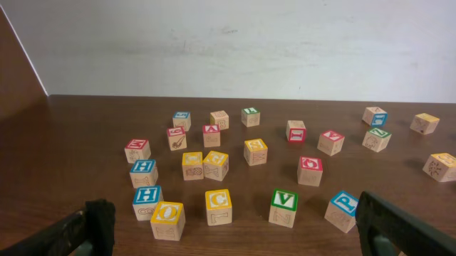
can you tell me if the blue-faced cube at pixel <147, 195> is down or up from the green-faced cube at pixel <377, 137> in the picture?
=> down
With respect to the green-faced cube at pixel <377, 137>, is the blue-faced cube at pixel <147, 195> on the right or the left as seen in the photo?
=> left
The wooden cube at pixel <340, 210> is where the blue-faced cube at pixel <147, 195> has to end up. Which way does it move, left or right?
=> right
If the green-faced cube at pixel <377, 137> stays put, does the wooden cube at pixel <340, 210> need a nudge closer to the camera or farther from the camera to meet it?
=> farther
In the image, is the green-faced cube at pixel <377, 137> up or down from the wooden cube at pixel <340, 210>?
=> up
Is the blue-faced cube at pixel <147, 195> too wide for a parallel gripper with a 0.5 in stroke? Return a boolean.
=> true
